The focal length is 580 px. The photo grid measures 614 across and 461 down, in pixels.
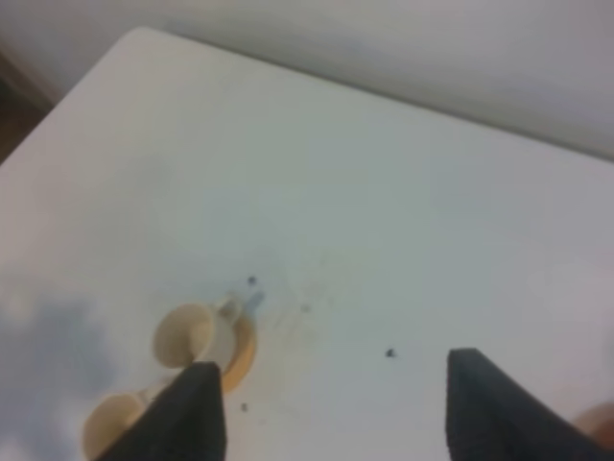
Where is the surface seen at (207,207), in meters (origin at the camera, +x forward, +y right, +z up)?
(0.512, -0.089, 0.021)

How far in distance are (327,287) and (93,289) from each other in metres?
0.219

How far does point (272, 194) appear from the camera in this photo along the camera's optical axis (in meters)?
0.492

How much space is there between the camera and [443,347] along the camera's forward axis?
0.379 m

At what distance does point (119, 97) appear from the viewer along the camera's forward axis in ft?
2.092

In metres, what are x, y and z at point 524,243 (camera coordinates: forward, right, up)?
(0.391, 0.143, -0.007)

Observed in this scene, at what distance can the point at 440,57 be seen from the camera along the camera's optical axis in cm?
48.5

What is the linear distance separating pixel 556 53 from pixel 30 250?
19.34 inches

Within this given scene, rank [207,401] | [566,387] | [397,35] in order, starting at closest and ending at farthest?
[207,401] → [566,387] → [397,35]

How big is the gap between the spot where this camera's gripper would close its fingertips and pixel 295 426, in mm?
288

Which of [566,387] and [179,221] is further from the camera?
[179,221]

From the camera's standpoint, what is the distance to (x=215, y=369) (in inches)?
4.37

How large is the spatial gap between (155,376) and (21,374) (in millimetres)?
136

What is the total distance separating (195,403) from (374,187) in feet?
1.226

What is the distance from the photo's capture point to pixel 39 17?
830 millimetres

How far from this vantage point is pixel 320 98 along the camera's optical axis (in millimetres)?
528

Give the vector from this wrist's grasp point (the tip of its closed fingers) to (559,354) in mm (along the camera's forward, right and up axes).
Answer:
(229, 146, -43)

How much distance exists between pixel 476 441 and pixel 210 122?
1.645 ft

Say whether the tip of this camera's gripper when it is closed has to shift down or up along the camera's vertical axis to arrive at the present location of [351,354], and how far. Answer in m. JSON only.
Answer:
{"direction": "down", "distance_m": 0.054}

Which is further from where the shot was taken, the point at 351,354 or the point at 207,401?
the point at 351,354

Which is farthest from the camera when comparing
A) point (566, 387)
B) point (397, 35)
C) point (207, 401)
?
point (397, 35)

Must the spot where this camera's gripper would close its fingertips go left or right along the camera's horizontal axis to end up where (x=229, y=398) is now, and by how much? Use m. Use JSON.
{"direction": "left", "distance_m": 0.059}

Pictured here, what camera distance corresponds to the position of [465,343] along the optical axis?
37.4cm

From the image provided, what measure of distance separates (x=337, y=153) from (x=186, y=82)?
211 millimetres

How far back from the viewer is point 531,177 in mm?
415

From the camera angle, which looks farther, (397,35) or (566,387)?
(397,35)

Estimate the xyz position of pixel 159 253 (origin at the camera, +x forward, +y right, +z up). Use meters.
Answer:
(0.507, -0.129, -0.018)
